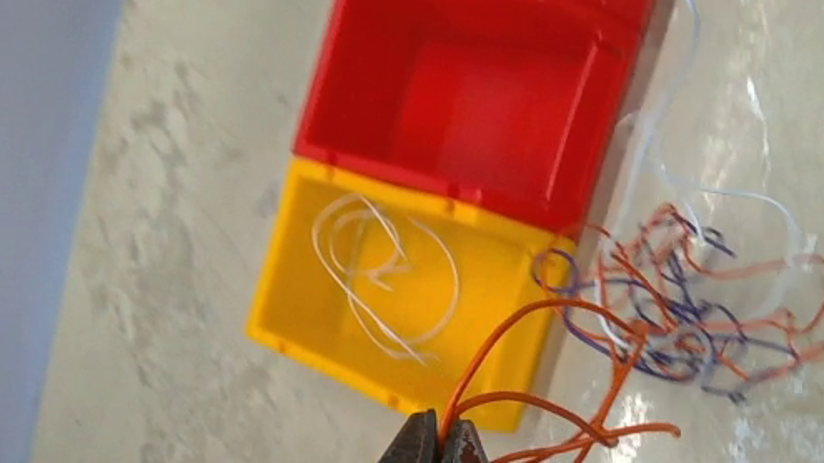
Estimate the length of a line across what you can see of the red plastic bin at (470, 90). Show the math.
True span ≈ 18.2 cm
Edges: (324, 44), (610, 129)
Apparent span = sqrt((610 - 324)^2 + (129 - 44)^2) = 298 px
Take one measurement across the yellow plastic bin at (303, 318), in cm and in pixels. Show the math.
True span ≈ 11.9 cm
Edges: (370, 395), (426, 193)
Apparent span = sqrt((426 - 370)^2 + (395 - 193)^2) = 210 px
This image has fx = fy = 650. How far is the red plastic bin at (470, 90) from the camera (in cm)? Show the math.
Depth = focal length * true span / apparent span = 650 * 18.2 / 298 = 39.7 cm
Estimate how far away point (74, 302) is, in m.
0.63
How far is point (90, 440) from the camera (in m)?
0.61
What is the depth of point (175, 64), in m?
0.57
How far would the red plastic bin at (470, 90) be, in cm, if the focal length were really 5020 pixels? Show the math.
Depth = focal length * true span / apparent span = 5020 * 18.2 / 298 = 306.6 cm
